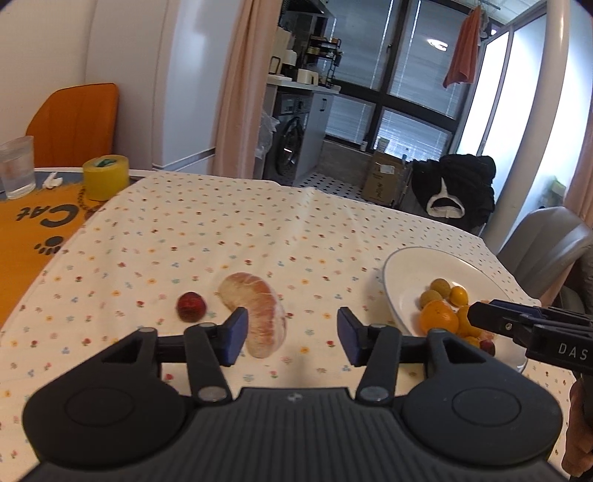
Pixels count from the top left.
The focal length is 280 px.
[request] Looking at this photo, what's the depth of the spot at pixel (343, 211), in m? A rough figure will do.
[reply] I'd estimate 0.45 m.
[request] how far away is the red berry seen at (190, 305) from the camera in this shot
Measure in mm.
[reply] Roughly 213 mm.
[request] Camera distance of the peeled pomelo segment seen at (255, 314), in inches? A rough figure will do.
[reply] It's 9 in away.
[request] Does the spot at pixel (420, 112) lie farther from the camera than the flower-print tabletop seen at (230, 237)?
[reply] Yes
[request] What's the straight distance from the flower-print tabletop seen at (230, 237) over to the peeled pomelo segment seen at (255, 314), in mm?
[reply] They're about 134 mm apart.
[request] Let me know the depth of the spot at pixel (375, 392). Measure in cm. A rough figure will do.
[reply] I'd estimate 6 cm.
